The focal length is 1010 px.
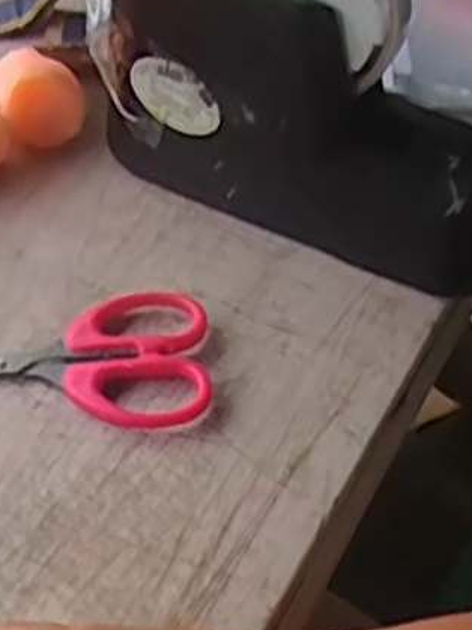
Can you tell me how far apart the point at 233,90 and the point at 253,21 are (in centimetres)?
3.1

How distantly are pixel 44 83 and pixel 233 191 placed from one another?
0.09 metres

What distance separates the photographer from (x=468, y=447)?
119.0 cm

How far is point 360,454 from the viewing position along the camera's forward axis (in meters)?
0.36

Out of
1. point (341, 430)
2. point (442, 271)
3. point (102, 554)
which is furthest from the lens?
point (442, 271)

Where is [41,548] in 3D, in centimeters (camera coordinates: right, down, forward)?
(-6.4, 7.6, 32.8)

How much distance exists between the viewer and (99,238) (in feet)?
1.40

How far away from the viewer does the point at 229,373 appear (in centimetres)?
38.1

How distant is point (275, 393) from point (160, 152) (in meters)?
0.12

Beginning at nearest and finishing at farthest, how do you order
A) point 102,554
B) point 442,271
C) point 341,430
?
point 102,554, point 341,430, point 442,271

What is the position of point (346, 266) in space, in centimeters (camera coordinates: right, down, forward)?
(4.6, -2.0, 42.3)

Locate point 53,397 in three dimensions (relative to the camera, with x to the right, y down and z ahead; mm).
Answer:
(-66, 30, 369)

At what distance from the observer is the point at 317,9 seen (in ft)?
1.20

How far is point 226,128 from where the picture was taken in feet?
1.34

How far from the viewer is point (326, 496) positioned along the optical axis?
35.0 cm

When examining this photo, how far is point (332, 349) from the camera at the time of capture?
39.2 centimetres

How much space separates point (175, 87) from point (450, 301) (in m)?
0.14

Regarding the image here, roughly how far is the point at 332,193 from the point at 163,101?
77 millimetres

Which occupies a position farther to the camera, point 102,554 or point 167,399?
point 167,399

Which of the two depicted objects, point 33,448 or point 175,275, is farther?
point 175,275

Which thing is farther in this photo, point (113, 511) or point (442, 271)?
point (442, 271)

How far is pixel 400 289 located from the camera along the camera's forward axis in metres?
0.42

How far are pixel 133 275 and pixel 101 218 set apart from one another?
3.7 cm
